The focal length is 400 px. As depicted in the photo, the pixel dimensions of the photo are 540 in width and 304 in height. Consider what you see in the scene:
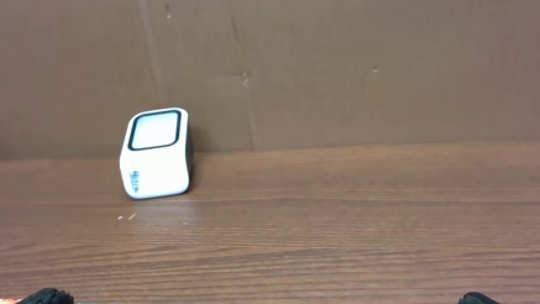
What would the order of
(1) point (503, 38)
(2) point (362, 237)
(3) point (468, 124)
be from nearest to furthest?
(2) point (362, 237) → (1) point (503, 38) → (3) point (468, 124)

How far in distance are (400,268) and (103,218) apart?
0.369 m

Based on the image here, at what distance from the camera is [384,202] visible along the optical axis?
1.538ft

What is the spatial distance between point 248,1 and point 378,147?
0.284 m

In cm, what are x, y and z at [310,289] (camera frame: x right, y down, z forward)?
(3.6, 12.2, 35.3)

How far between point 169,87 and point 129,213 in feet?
0.736

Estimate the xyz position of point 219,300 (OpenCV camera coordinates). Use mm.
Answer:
(-45, 133, 353)

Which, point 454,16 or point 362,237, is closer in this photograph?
point 362,237

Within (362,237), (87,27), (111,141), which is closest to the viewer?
(362,237)

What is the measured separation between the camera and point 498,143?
1.865 ft

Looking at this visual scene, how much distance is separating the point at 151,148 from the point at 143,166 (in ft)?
0.087

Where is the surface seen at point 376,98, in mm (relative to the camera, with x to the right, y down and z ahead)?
(153, -77, 583)

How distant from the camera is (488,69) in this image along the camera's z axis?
0.538 m

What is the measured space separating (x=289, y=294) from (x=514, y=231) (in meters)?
0.231

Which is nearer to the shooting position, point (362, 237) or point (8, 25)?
point (362, 237)

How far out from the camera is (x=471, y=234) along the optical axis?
39.5cm

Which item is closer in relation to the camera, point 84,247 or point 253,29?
point 84,247

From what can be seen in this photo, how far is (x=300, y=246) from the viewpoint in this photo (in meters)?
0.411

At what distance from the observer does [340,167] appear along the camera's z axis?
1.849 feet

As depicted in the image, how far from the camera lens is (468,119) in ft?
1.870

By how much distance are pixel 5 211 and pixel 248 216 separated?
365 millimetres

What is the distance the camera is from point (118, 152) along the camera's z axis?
723mm

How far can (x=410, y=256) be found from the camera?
1.237ft
